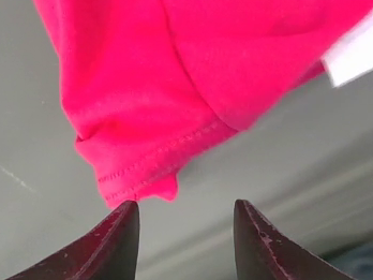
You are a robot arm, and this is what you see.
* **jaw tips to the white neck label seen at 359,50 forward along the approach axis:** 4.0 cm
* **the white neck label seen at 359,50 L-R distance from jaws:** right 6.1 cm
